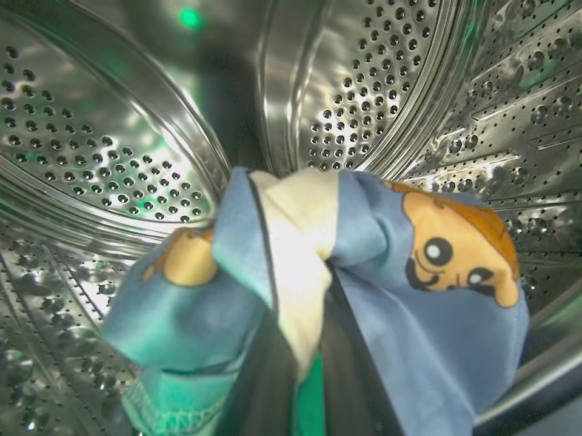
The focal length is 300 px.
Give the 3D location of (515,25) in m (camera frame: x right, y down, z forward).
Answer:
(0.176, -0.152, 0.212)

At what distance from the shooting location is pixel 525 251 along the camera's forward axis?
19.6cm

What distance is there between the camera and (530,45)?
20.5 centimetres

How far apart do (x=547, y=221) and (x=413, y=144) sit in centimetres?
14.8

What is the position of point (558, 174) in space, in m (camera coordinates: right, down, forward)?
(0.185, -0.030, 0.188)

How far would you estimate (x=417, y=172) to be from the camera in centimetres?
30.4

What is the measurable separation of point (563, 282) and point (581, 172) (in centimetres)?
7.3

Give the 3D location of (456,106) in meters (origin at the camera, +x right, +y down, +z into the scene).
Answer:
(0.157, -0.106, 0.269)

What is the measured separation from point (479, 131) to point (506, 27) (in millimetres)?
84

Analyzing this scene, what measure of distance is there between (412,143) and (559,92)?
5.14 inches

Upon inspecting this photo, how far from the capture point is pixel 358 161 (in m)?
0.32

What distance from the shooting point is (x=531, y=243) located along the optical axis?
19.4 cm

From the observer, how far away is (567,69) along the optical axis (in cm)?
18.5

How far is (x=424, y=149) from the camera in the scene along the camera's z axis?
0.985ft

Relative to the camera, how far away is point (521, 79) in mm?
214

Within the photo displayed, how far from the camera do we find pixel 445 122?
0.916 feet
